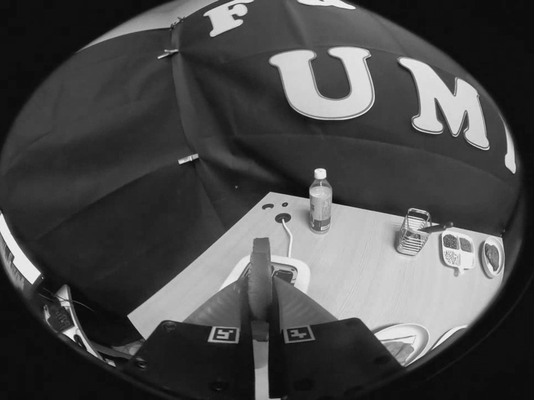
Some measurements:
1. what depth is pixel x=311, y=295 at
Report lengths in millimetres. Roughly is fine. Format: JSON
{"estimate_mm": 346}
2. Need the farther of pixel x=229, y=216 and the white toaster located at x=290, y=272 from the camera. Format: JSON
{"estimate": "pixel x=229, y=216"}
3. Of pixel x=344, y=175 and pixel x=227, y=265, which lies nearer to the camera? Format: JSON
{"estimate": "pixel x=227, y=265"}
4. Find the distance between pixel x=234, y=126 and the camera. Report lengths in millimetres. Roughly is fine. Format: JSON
{"estimate_mm": 724}
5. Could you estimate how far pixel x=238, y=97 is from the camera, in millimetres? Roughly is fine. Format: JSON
{"estimate_mm": 627}
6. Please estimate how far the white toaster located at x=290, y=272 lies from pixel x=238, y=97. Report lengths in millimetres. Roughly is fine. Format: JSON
{"estimate_mm": 725}
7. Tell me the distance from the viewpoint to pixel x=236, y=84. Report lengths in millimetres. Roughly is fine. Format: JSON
{"estimate_mm": 588}
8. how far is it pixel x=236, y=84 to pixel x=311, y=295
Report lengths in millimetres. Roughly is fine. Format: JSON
{"estimate_mm": 845}
